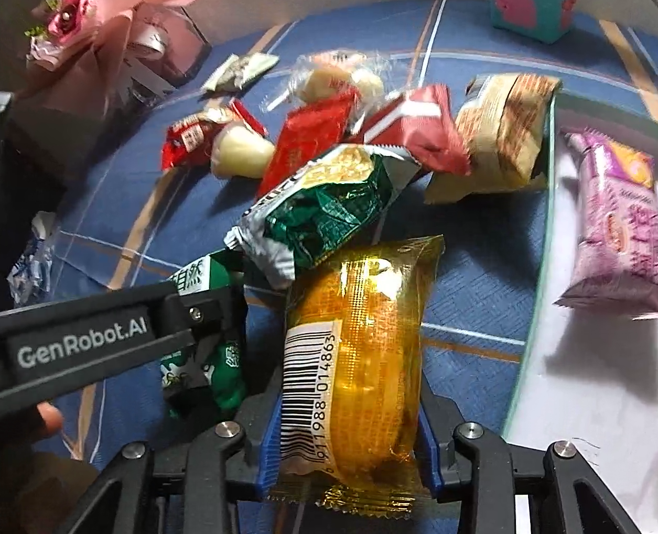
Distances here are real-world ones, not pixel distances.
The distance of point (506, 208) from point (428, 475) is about 14.2 centimetres.
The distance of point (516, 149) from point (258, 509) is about 23.3 centimetres.
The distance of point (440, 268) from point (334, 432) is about 10.1 centimetres.
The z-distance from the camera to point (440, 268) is 15.7 centimetres.
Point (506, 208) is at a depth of 15.5 centimetres.
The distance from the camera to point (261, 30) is 39.4 centimetres.
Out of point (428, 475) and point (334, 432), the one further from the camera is point (334, 432).
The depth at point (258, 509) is 13.8 centimetres.
